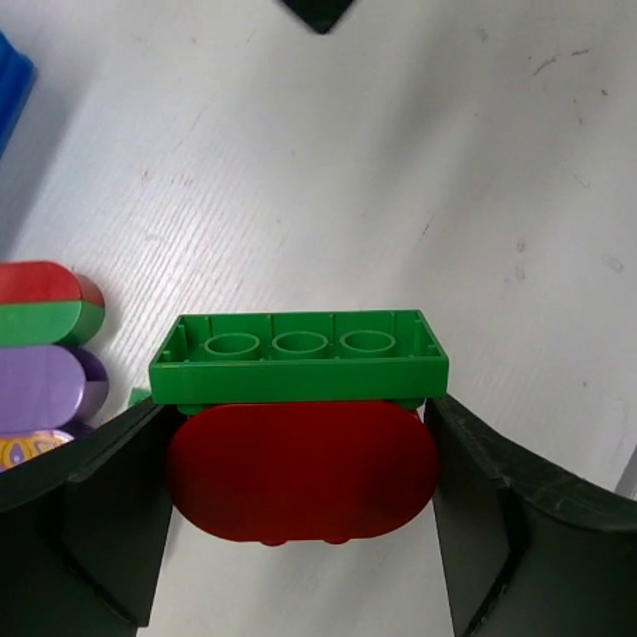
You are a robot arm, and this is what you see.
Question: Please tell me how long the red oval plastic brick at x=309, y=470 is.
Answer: Approximately 6.1cm.

